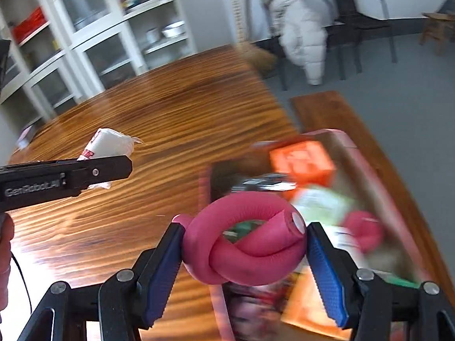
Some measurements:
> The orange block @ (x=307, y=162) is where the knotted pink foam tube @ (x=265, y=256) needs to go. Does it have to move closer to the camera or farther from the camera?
Farther.
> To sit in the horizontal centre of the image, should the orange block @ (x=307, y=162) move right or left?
Left.
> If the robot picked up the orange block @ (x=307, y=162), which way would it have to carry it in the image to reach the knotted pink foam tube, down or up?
Down.
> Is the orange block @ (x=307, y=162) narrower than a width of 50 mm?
No.
